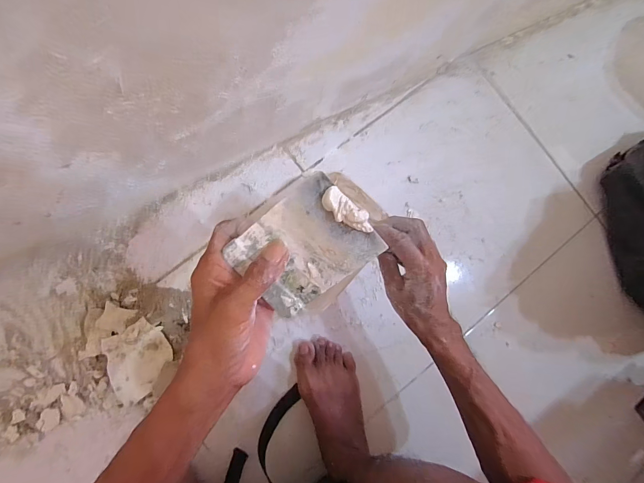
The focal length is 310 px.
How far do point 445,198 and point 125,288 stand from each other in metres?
0.57

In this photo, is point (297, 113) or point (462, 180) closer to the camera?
point (297, 113)

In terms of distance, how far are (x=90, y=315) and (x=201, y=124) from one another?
0.35 m

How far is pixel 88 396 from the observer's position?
47.0cm

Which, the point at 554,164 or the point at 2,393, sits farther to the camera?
the point at 554,164

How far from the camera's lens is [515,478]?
0.32 metres

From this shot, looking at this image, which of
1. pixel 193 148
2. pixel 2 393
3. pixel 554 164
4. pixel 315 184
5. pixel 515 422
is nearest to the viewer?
pixel 315 184

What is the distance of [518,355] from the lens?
1.875 ft

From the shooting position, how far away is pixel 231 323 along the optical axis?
0.22m

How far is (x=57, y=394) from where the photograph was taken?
0.46 m

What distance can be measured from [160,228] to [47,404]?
0.31m

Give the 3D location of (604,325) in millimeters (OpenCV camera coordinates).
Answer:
(507, 150, 586)

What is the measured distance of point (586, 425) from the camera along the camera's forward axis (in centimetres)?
57.6

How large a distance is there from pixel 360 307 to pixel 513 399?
1.031ft

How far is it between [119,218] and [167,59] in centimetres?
34.2

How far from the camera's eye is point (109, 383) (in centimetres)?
47.4

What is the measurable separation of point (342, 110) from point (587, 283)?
0.55m

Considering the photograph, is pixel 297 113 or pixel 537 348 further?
pixel 537 348

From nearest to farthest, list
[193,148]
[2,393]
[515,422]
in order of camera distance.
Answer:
[515,422] < [193,148] < [2,393]

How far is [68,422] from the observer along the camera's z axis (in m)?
0.47

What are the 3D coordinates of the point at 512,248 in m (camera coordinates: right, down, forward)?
(0.345, 0.012, 0.581)

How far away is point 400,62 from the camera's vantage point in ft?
1.59

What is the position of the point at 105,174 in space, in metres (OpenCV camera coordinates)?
(-0.256, -0.079, 0.352)
